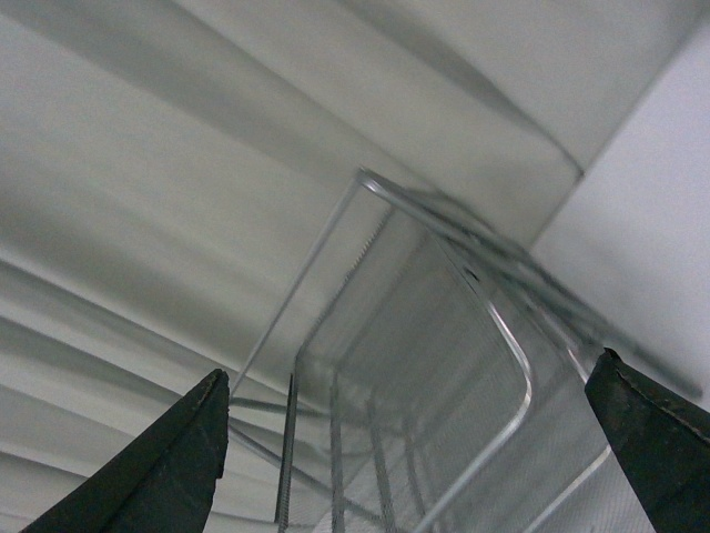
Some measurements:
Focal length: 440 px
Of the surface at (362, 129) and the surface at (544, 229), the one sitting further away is the surface at (544, 229).
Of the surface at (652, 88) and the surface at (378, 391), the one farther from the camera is the surface at (378, 391).
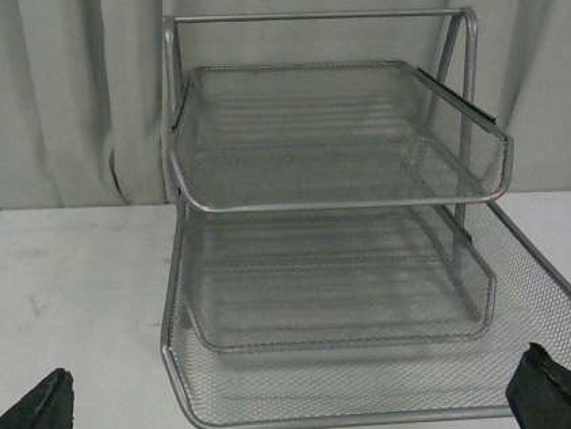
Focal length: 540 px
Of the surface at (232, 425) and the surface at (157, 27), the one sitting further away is the surface at (157, 27).
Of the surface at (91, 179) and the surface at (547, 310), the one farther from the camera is the surface at (91, 179).
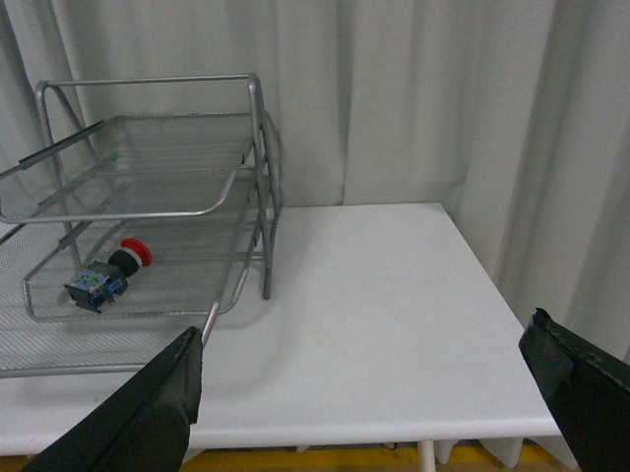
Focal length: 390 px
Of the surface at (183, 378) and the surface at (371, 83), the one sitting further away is the surface at (371, 83).
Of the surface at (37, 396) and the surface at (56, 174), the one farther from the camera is the surface at (56, 174).
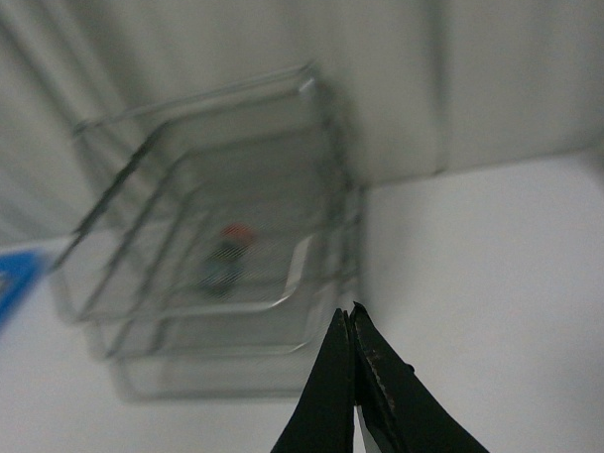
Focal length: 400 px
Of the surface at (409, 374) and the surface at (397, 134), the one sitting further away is the surface at (397, 134).
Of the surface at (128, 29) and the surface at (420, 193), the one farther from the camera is the surface at (420, 193).
